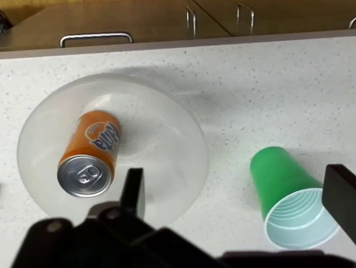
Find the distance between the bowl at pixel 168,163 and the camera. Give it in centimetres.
45.7 cm

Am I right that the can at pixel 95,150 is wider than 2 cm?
Yes

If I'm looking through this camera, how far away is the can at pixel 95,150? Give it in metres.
0.333 m

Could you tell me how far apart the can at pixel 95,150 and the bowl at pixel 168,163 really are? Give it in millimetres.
145 mm

